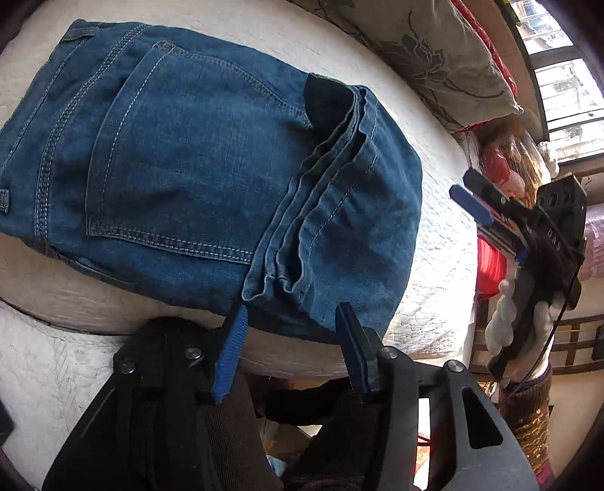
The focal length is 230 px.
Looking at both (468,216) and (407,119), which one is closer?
(407,119)

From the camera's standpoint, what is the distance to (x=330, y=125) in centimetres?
17.1

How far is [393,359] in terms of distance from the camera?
69 mm

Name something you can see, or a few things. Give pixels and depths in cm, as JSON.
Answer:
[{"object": "jeans", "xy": [211, 181], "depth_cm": 13.0}, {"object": "white quilted bed", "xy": [434, 242], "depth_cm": 34.2}]

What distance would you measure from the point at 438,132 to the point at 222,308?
0.612 meters

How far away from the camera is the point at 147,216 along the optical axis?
0.120 m

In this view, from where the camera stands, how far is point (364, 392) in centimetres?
6.1

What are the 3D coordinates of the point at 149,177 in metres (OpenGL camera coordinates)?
(-0.084, 0.042, -0.115)

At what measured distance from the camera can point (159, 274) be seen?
0.131 metres

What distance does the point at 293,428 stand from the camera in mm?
532

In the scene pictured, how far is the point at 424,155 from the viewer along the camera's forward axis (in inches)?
14.03

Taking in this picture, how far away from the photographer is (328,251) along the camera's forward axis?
0.610 feet

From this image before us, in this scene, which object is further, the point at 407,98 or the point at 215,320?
the point at 407,98

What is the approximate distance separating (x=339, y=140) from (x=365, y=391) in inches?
6.42

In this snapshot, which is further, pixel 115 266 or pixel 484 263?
pixel 484 263

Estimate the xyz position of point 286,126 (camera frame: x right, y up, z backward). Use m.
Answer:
(-0.004, 0.093, -0.161)

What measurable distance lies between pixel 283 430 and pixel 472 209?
2.427 ft

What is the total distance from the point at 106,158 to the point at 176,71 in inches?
2.90
